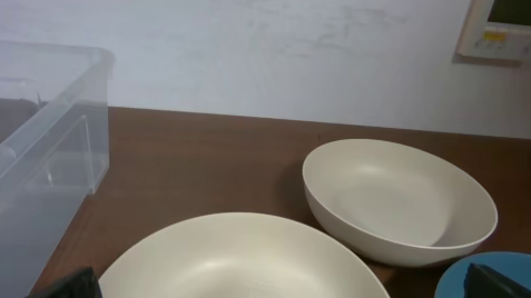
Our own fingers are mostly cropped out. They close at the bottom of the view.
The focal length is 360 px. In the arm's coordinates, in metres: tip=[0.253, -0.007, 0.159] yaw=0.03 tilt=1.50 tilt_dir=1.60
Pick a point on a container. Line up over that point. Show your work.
Container: pixel (6, 192)
Spot straight below the gripper: below the picture
Error right in the picture ≈ -0.172 m
Error up in the picture ≈ 0.127 m
Picture right, in the arm's axes = (cos(yaw), sin(yaw)) = (cos(0.03), sin(0.03)) = (1.000, 0.030)
Picture up, in the arm's axes = (-sin(yaw), cos(yaw)) = (-0.030, 1.000)
Move = error right * picture right + error up * picture up = -0.172 * (1.000, 0.030) + 0.127 * (-0.030, 1.000) = (-0.176, 0.122) m
New position = tip + move = (0.253, -0.007) + (-0.176, 0.122) = (0.077, 0.115) m
Distance to move = sqrt((-0.176)^2 + 0.122^2) = 0.214 m
Lined up already (within 0.02 m)? 0.214 >= 0.02, so no
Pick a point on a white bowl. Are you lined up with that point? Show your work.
White bowl: pixel (396, 201)
Spot straight below the gripper: below the picture
Error right in the picture ≈ 0.164 m
Error up in the picture ≈ 0.295 m
Picture right, in the arm's axes = (cos(yaw), sin(yaw)) = (cos(0.03), sin(0.03)) = (1.000, 0.030)
Picture up, in the arm's axes = (-sin(yaw), cos(yaw)) = (-0.030, 1.000)
Move = error right * picture right + error up * picture up = 0.164 * (1.000, 0.030) + 0.295 * (-0.030, 1.000) = (0.155, 0.300) m
New position = tip + move = (0.253, -0.007) + (0.155, 0.300) = (0.408, 0.293) m
Distance to move = sqrt(0.155^2 + 0.300^2) = 0.338 m
Lined up (within 0.02 m)? 0.338 >= 0.02, so no
